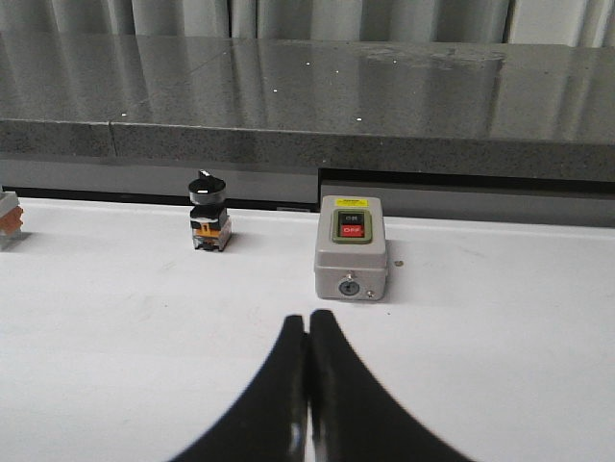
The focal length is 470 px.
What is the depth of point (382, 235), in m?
0.394
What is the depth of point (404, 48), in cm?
92.0
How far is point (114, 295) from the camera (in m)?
0.402
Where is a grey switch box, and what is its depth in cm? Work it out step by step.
Position in the image: (351, 269)
Endpoints: (316, 247), (385, 247)
Size in pixels = 385 - 316 = 69 px
Physical size: about 5.5 cm
Distance from the camera = focal length * physical size / size in pixels = 470 * 5.5 / 69 = 37.5 cm
